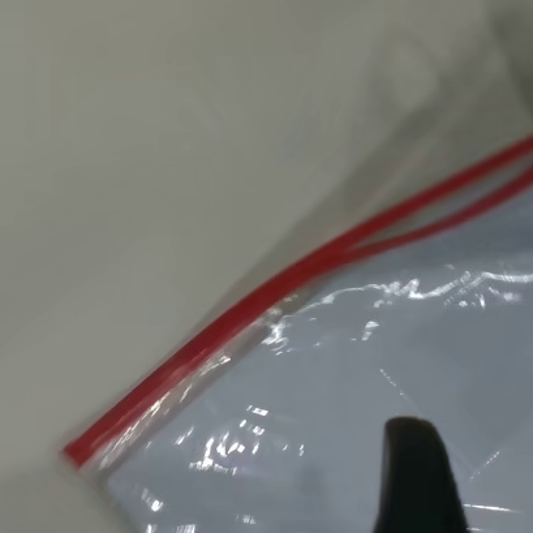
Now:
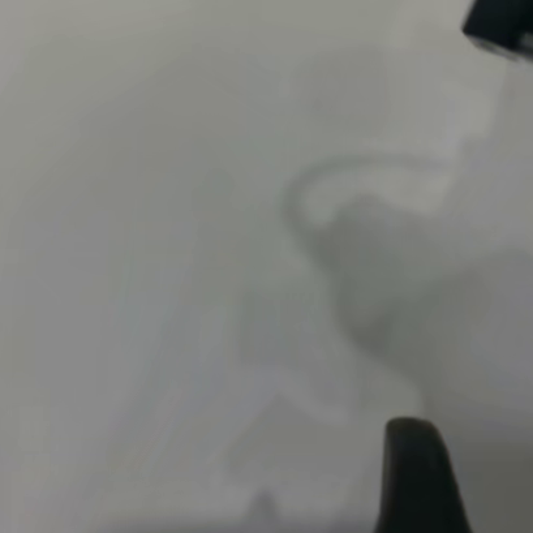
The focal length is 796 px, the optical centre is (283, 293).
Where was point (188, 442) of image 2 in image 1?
[280, 87]
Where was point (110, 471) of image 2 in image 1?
[225, 85]
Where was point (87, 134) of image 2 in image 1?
out of view
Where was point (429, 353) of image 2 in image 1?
[458, 93]
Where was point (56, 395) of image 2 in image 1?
[203, 27]
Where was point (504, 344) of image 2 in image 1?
[511, 106]
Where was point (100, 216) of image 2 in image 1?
out of view
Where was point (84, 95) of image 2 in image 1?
out of view
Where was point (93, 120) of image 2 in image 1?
out of view
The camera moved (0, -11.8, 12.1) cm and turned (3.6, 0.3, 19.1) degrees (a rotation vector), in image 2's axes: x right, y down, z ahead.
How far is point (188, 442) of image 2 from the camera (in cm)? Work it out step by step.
Same point in image 1: (280, 87)
Lens distortion: small
Corrected for the turn = (280, 87) rotated by (-3.6, -0.3, -19.1) degrees = (218, 151)
Disparity in y = 151 - 442 = -291 px
Pixels from centre = 151 - 293 = -142 px
Depth = (focal length * move down - pixels from centre * move ahead) / disparity = (796 * (-11.8) - (-142) * 12.1) / (-291) = (-9392.8 - (-1718.2)) / (-291) = -7674.6 / (-291) = 26.4 cm
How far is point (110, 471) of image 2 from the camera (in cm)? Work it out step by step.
Same point in image 1: (225, 85)
Lens distortion: small
Corrected for the turn = (225, 85) rotated by (-3.6, -0.3, -19.1) degrees = (166, 167)
Disparity in y = 167 - 471 = -304 px
Pixels from centre = 167 - 293 = -126 px
Depth = (focal length * move down - pixels from centre * move ahead) / disparity = (796 * (-11.8) - (-126) * 12.1) / (-304) = (-9392.8 - (-1524.6)) / (-304) = -7868.2 / (-304) = 25.9 cm
